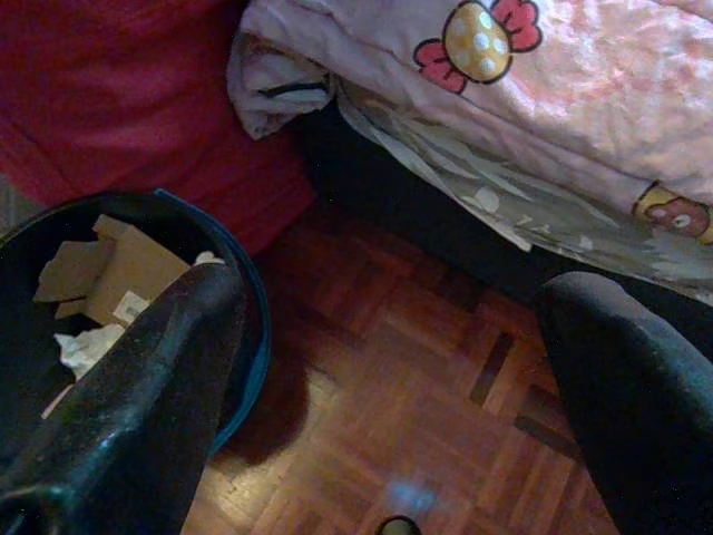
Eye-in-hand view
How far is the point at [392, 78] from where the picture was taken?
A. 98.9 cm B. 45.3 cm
B. 45.3 cm
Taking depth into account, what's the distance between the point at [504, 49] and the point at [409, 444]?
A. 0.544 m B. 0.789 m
A. 0.544 m
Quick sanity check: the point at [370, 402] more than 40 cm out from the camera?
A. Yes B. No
A. Yes
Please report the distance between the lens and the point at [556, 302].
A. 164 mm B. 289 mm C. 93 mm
C. 93 mm
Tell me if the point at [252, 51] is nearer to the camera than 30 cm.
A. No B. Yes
A. No
